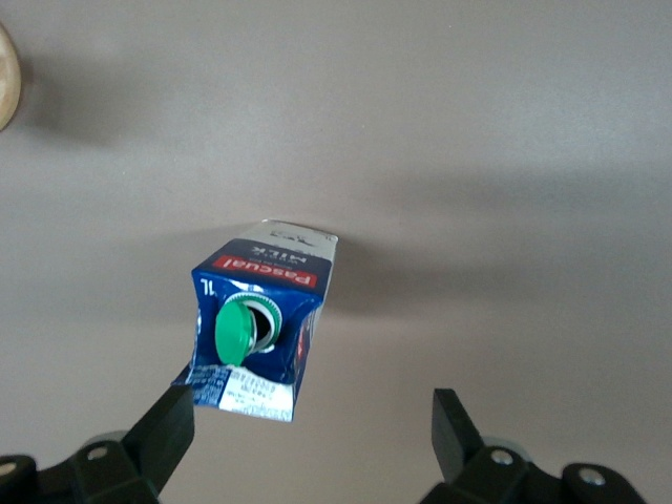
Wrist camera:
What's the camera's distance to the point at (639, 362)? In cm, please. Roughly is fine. roughly 42 cm
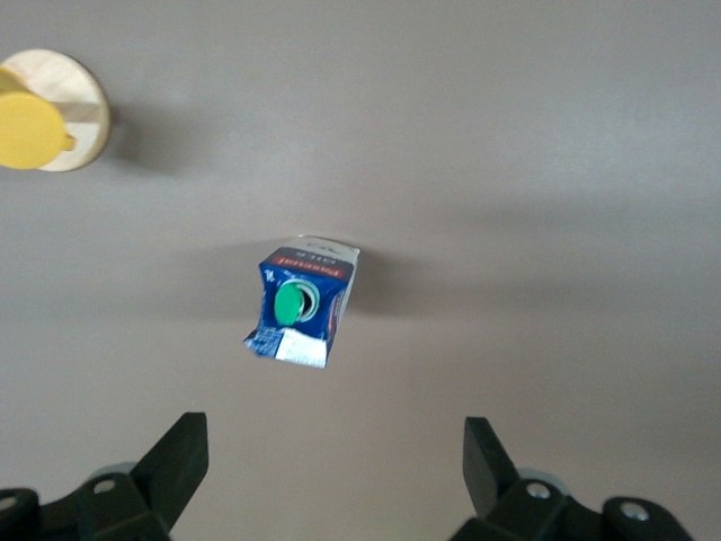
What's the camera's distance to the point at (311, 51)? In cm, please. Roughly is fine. roughly 48 cm
